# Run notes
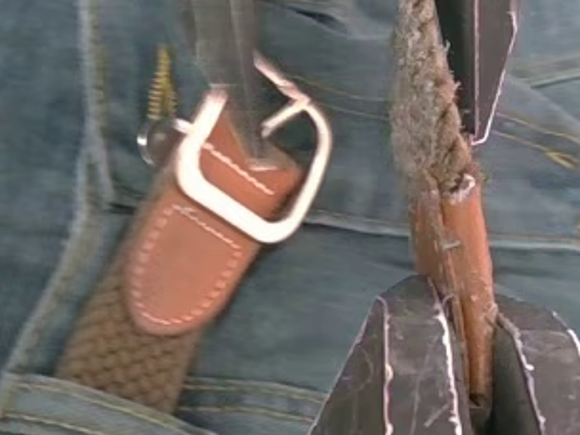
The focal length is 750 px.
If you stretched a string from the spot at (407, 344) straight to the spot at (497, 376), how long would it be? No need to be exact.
Approx. 0.01 meters

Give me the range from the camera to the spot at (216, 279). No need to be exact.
Approx. 0.19 meters

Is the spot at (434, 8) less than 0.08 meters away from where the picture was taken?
No

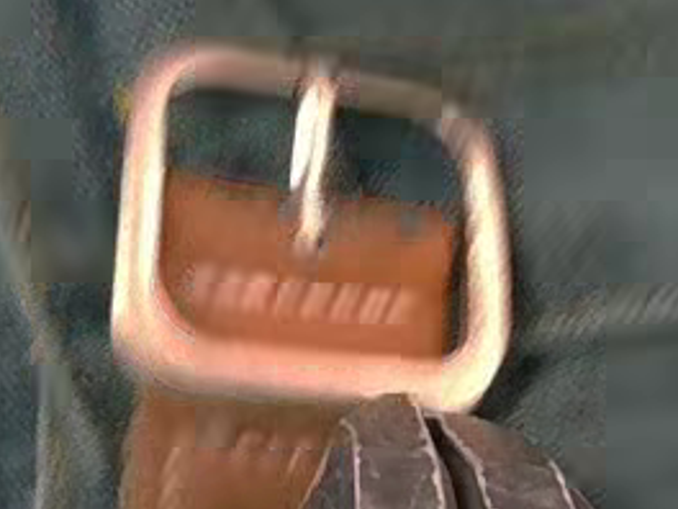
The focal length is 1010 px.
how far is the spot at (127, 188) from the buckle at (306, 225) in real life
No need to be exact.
Approx. 0.02 meters

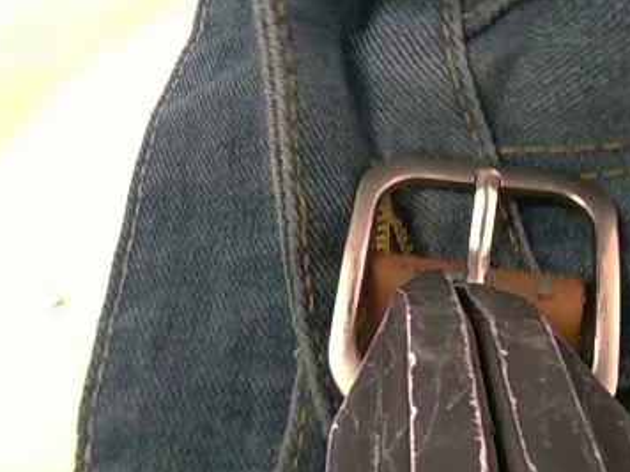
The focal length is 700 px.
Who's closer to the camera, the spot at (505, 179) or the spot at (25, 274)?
The spot at (505, 179)

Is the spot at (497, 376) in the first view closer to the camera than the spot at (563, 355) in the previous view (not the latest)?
Yes

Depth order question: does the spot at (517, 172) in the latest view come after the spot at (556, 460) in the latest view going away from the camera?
Yes

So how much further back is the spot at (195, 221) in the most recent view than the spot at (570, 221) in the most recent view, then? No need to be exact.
Approx. 0.02 meters

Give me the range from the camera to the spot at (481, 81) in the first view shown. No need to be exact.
Approx. 0.12 meters

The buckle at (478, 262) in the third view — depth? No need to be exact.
Approx. 0.10 meters

